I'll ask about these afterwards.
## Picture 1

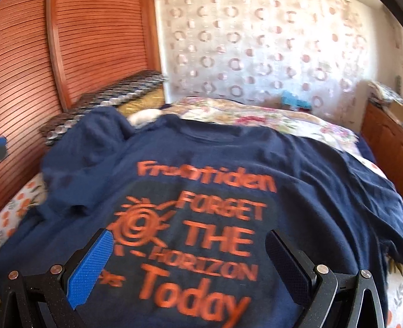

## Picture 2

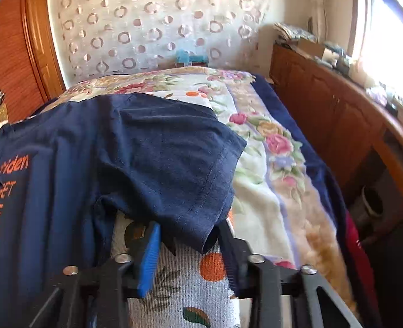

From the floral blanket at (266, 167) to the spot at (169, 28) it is 1755mm.
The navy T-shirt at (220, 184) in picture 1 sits 301mm from the camera.
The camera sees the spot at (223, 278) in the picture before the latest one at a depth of 176mm.
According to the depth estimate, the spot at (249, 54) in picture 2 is 1626mm from the camera.
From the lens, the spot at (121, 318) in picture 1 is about 131mm away.
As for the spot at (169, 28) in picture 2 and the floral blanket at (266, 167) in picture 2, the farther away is the spot at (169, 28) in picture 2.
